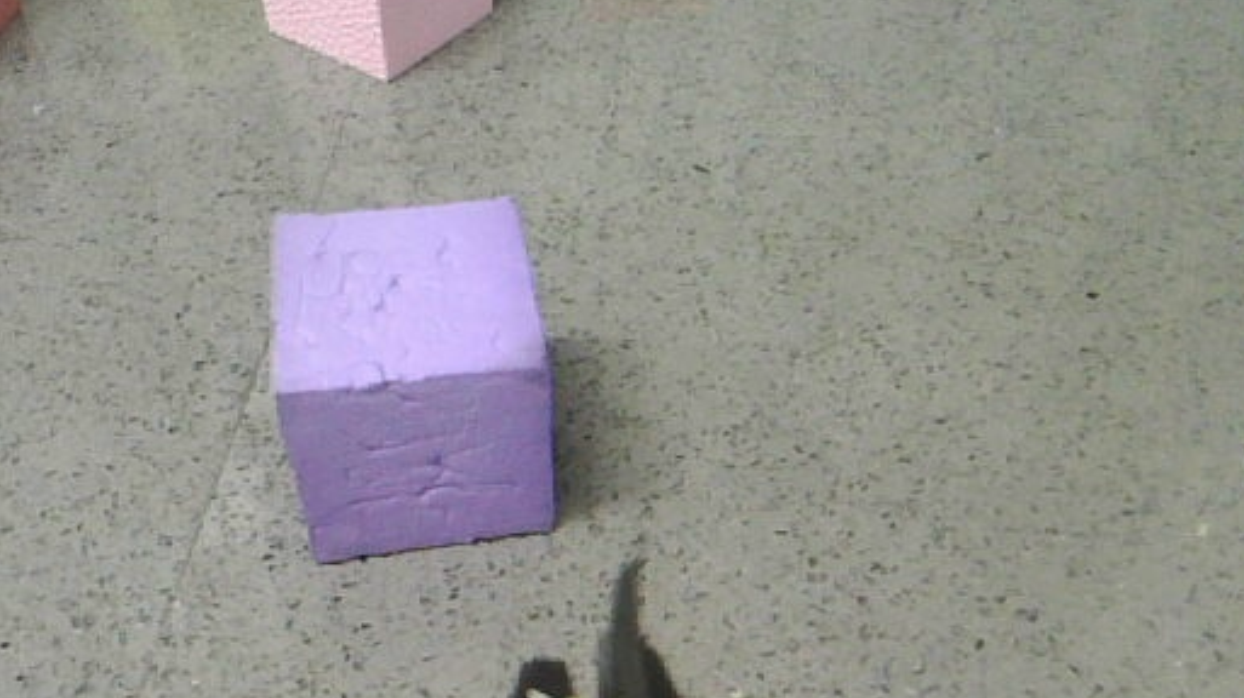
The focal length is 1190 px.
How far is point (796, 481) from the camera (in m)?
0.307
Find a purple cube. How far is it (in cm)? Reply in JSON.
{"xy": [411, 345], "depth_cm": 25.7}
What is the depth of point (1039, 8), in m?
0.465
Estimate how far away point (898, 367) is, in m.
0.334
